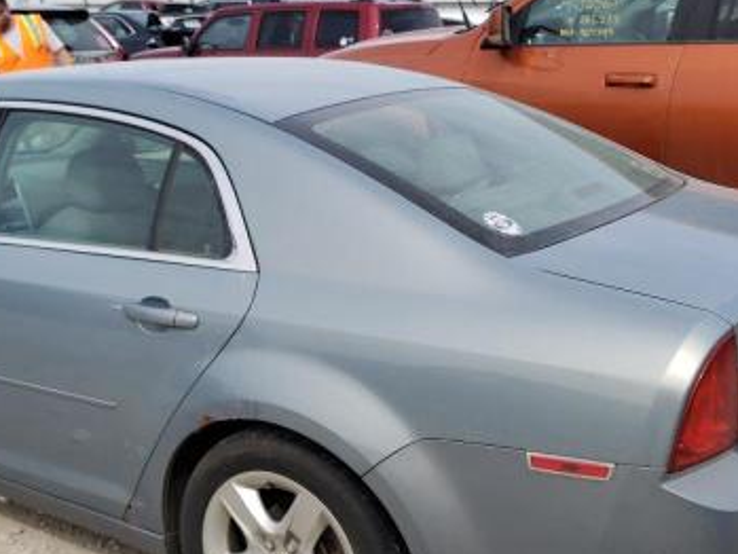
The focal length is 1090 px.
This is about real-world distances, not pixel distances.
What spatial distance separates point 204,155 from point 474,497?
1125 mm

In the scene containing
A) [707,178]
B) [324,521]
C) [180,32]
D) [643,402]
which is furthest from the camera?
[180,32]

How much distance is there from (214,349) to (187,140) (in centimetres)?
58

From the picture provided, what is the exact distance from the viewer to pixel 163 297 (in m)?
2.72

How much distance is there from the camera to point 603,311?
7.49ft

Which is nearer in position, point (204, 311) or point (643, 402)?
point (643, 402)

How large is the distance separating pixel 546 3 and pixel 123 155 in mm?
3679

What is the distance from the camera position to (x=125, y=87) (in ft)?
10.0

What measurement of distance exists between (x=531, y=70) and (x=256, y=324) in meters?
3.85

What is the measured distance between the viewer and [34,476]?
310 centimetres

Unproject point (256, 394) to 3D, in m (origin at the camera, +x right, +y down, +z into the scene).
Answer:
(-0.26, 0.27, 2.52)

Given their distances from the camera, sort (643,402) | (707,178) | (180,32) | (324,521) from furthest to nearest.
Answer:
1. (180,32)
2. (707,178)
3. (324,521)
4. (643,402)

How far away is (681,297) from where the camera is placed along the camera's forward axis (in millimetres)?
2318

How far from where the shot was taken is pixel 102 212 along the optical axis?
299 centimetres

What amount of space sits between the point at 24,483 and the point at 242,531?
799mm

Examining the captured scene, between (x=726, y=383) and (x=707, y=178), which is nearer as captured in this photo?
(x=726, y=383)

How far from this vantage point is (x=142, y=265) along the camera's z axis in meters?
2.81

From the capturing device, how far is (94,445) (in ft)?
9.56

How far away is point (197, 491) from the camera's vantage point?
2732 mm

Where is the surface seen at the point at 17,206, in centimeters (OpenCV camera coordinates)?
(-103, -21, 316)

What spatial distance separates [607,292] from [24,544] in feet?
6.94

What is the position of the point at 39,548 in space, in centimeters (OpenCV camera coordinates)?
(-106, 87, 340)
